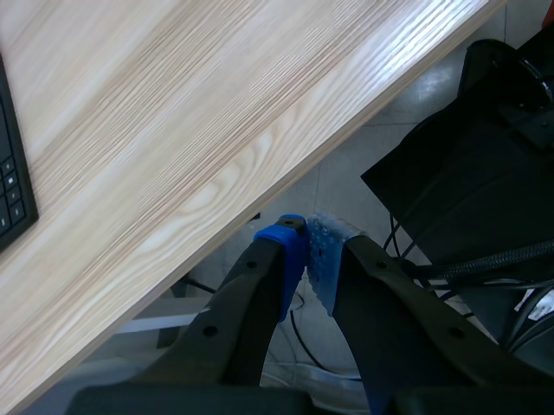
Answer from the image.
Is the distance from the camera to the spot at (259,113) greater than the distance to the spot at (441,171)? True or false?
=> False
depth from camera for the spot at (91,15)
Give it in cm. No need to be exact. Leave out the unit.
=> 36
So how far away from us is the spot at (343,19) in this picture, in cm? No need to be exact. Leave out the unit.
=> 22
From the camera's point of view, is the spot at (269,194) more than 38 centimetres away? True or false?
=> False
For the log: distance between the spot at (201,87) and the spot at (91,15), in cm? No need to be exact. Leave out the unit.
=> 20
The spot at (201,87): less than 13 centimetres from camera? True or false?
=> False
